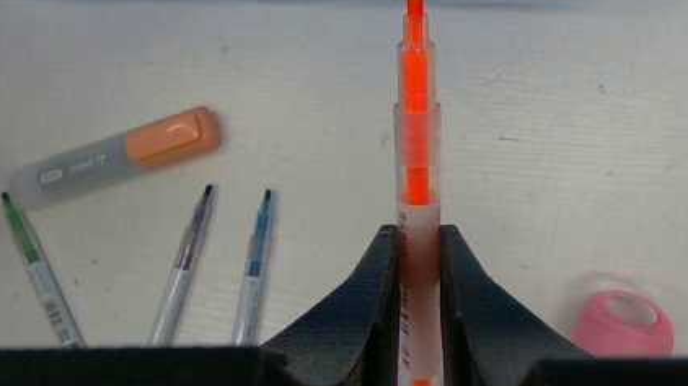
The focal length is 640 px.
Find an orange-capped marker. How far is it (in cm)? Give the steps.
Pixel: (118, 157)
Opposite edges: (108, 137), (122, 180)
Span in the image = √((122 − 108)² + (180 − 137)²) = 45 px
Real span ≈ 2.4 cm
Depth = focal length × real span ÷ span in the image = 640 × 2.4 ÷ 45 = 34.1 cm
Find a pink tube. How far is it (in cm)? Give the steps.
Pixel: (621, 323)
Opposite edges: (574, 322), (670, 322)
Span in the image = 670 − 574 = 96 px
Real span ≈ 4.3 cm
Depth = focal length × real span ÷ span in the image = 640 × 4.3 ÷ 96 = 28.7 cm
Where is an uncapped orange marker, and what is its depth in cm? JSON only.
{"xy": [414, 92], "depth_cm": 13.0}
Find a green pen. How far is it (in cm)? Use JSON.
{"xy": [36, 271], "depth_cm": 34.0}
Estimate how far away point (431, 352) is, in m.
0.139
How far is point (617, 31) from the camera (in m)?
0.321
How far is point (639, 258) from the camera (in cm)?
30.7
